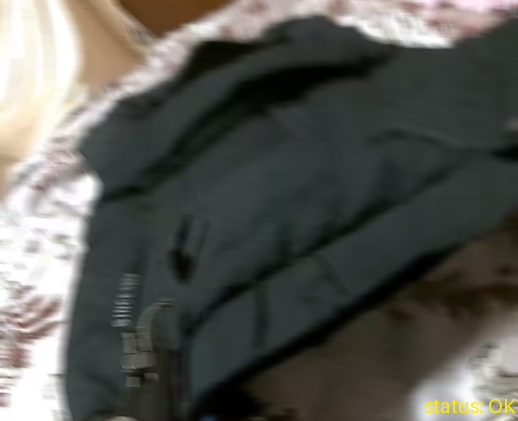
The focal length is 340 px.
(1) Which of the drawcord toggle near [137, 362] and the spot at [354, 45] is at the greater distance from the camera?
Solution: spot at [354, 45]
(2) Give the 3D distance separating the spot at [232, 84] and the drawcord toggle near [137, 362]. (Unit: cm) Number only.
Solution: 34.5
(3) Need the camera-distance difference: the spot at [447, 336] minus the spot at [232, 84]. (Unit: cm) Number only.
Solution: -23.0
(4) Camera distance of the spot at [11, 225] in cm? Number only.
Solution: 49.2
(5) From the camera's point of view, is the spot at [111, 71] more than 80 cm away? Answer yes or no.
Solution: Yes
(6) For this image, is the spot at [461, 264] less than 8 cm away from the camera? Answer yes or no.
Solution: No
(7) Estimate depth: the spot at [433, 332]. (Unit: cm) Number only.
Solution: 15.4
